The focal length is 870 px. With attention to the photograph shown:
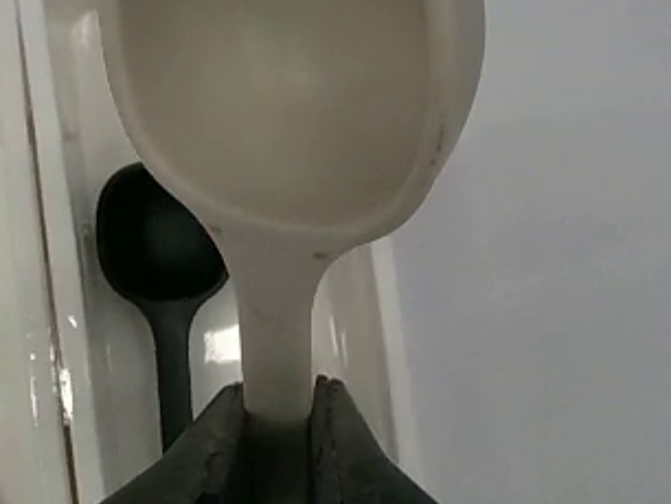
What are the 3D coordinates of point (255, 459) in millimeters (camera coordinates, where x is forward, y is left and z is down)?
(129, 12, 31)

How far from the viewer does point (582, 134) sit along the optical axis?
1.121 ft

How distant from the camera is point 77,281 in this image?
23.6 centimetres

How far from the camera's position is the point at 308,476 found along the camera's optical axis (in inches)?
5.04

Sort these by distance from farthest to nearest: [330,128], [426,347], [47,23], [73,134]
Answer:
[426,347]
[73,134]
[47,23]
[330,128]

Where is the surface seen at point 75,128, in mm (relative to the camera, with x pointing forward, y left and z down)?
(293, 88, -42)

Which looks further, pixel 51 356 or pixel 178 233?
pixel 178 233

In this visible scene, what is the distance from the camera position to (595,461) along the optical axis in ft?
1.069

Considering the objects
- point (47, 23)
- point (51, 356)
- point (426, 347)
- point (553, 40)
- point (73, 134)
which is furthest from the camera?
point (553, 40)

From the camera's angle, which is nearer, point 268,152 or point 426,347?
point 268,152

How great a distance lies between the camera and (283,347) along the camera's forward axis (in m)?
0.130

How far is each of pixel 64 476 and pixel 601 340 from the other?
0.205 meters

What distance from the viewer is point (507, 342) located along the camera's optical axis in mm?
324

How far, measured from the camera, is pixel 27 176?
23.6 cm

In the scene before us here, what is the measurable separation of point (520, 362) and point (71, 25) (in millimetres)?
199

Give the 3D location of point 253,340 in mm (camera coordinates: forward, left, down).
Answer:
(130, 12, 13)

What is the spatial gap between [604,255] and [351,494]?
266 mm

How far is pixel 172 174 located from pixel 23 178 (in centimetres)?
13.2

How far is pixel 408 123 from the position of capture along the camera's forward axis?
11.9 centimetres

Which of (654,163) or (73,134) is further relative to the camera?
(654,163)

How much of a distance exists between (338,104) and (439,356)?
20.9 centimetres

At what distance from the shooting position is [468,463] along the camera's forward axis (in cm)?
31.5

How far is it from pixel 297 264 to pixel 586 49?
25.8cm
